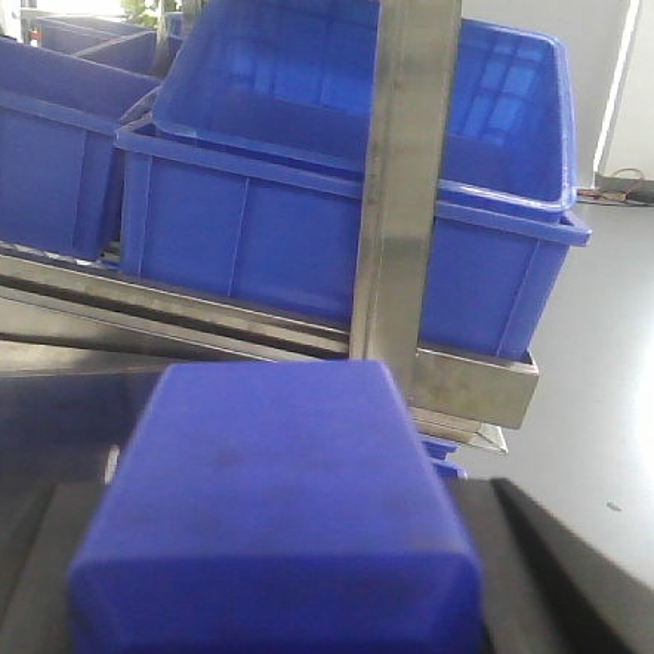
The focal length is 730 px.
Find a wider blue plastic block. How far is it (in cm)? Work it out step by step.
Location: (275, 561)
Endpoints: (86, 535), (466, 535)
Size in the image = 466 - 86 = 380 px
Real size ≈ 4.0 cm
Distance from the camera = focal length × real size / size in the image = 730 × 4.0 / 380 = 7.7 cm
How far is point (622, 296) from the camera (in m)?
2.888
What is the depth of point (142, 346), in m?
0.738
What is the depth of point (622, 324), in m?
2.635
